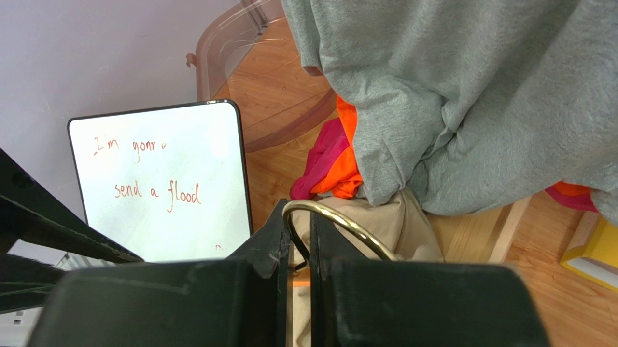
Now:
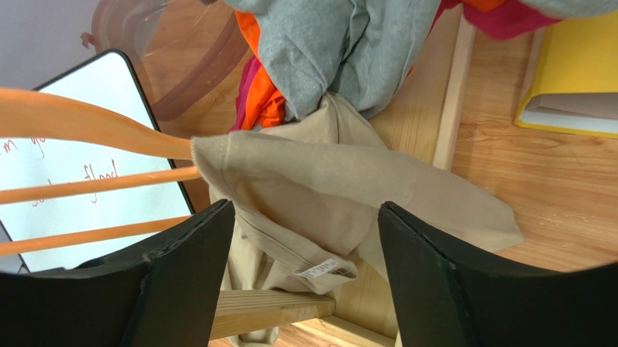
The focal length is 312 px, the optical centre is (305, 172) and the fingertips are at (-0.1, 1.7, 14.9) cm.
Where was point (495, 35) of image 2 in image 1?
[565, 205]
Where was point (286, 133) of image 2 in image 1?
[357, 214]
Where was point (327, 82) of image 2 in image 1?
[405, 184]
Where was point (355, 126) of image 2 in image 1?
[417, 223]
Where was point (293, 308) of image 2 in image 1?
out of view
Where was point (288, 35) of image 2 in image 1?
[385, 141]
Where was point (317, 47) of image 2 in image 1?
[406, 155]
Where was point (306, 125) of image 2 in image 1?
[378, 214]
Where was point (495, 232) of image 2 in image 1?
out of view
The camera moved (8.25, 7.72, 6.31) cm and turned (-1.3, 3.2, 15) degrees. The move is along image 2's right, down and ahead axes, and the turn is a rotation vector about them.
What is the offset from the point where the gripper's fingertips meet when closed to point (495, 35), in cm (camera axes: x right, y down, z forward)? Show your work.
In image 1: (565, 205)
Lens distortion: small
Corrected for the turn = (565, 205) rotated by (1.3, -3.2, -15) degrees = (536, 133)
Parallax in y = 133 − 35 = 98 px
Pixels from centre = 133 − 172 = -39 px
Depth = (focal length × move down − pixels from centre × move ahead) / parallax = (312 × 7.72 − (-39) × 6.31) / 98 = (2408.64 − (-246.09)) / 98 = 2654.73 / 98 = 27.1 cm
Right of the camera ≈ 16.7 cm
Down from the camera ≈ -12.1 cm
From the fingertips = (right, down, depth) − fingertips = (16.7, -12.1, 27.1) − (-0.1, 1.7, 14.9) = (16.8, -13.8, 12.2) cm
Is that point where the fingertips would close? no
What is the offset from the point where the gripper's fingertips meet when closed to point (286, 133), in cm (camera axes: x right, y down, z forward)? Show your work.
In image 1: (357, 214)
Lens distortion: small
Corrected for the turn = (357, 214) rotated by (1.3, -3.2, -15) degrees = (347, 194)
Parallax in x = 347 − 286 = 61 px
Pixels from centre = 347 − 305 = 42 px
Depth = (focal length × move right − pixels from centre × move ahead) / parallax = (312 × 8.25 − 42 × 6.31) / 61 = (2574 − 265.02) / 61 = 2308.98 / 61 = 37.9 cm
Right of the camera = (x − centre x) × depth / focal length = (286 − 305) × 37.9 / 312 = -2.3 cm
Down from the camera = (y − centre y) × depth / focal length = (133 − 172) × 37.9 / 312 = -4.7 cm
From the fingertips = (right, down, depth) − fingertips = (-2.3, -4.7, 37.9) − (-0.1, 1.7, 14.9) = (-2.2, -6.4, 23.0) cm
Is that point where the fingertips would close? no
